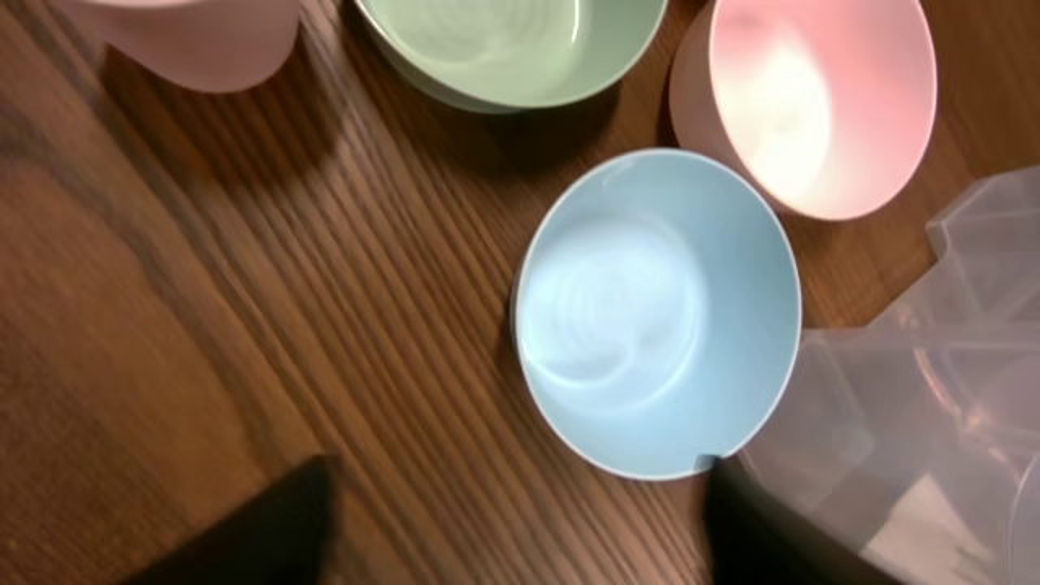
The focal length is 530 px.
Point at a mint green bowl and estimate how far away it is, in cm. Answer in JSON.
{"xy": [499, 56], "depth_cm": 21.6}
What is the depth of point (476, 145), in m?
0.215
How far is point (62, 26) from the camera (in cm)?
17.2
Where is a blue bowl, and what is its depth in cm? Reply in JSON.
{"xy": [658, 294], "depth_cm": 23.6}
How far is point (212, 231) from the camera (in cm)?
18.6
